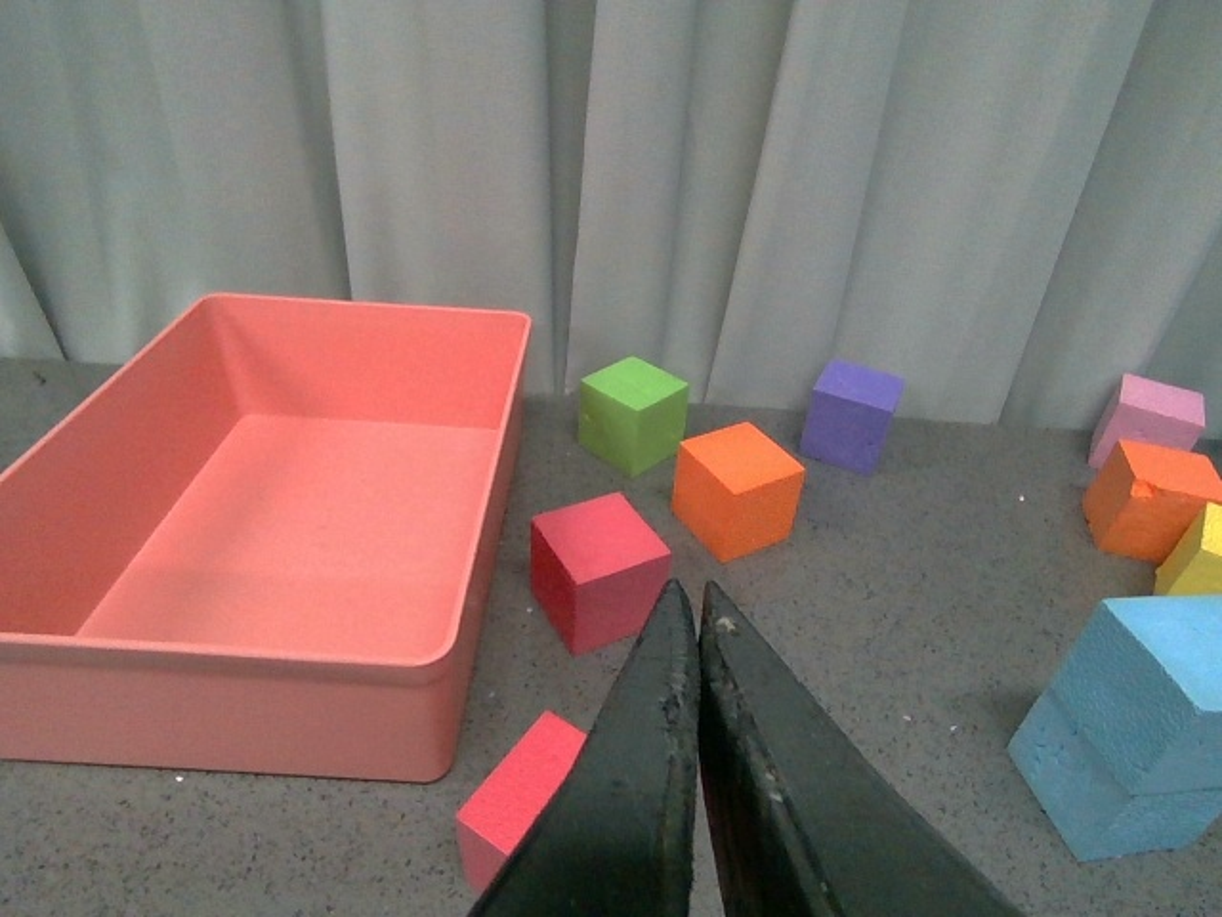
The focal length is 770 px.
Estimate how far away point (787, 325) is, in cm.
63.1
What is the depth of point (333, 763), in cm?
35.0
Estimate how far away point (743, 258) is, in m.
0.60
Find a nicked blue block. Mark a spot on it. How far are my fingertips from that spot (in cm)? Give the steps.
Where the fingertips would meet: at (687, 607), depth: about 10.2 cm
Nicked blue block: at (1138, 679), depth: about 31.2 cm
Ahead = object depth - fingertip depth = 31.2 - 10.2 = 21.0 cm
Right of the fingertips: about 20.9 cm
Down from the fingertips: about 6.8 cm
Straight-line distance = sqrt(ahead^2 + right^2 + down^2) = sqrt(21.0^2 + 20.9^2 + 6.8^2) = 30.4 cm
